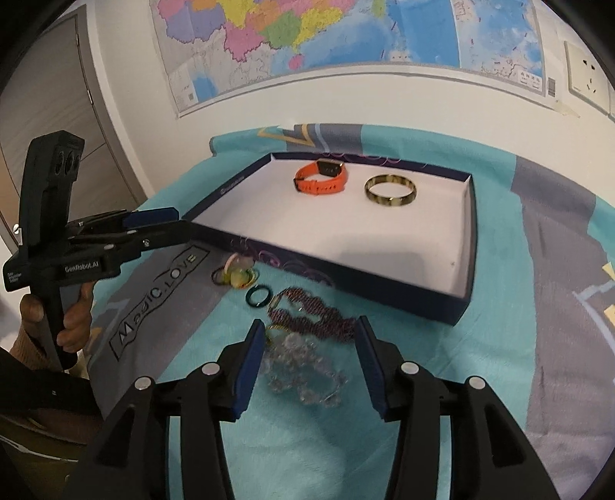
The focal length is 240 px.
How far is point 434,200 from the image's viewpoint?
230 mm

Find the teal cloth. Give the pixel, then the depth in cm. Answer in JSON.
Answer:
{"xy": [496, 346], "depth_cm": 11.5}

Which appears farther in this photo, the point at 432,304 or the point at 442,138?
the point at 442,138

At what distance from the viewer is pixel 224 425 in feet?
0.39

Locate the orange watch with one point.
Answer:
[322,177]

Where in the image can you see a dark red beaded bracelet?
(311, 314)

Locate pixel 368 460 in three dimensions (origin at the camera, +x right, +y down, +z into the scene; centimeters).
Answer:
(3.3, 10.6, 9.3)

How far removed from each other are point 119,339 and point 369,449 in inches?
9.79

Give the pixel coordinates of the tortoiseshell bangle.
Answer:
(390,190)

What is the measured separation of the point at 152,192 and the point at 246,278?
1.43 m

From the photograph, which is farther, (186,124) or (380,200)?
(186,124)

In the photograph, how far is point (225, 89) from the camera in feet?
1.38

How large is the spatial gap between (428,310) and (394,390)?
0.09 m

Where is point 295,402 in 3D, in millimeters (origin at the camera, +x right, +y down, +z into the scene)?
(-8, 83, 126)

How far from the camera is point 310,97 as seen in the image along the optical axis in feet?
1.16

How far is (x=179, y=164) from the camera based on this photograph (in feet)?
2.58

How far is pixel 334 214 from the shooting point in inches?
9.55

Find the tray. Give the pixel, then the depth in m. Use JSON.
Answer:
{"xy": [467, 296], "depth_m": 0.119}

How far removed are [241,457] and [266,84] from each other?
55.5 cm

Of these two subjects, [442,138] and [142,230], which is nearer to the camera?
[142,230]

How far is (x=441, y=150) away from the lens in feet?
0.91

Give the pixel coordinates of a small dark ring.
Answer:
(258,297)

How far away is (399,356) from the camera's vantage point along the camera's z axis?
84 mm
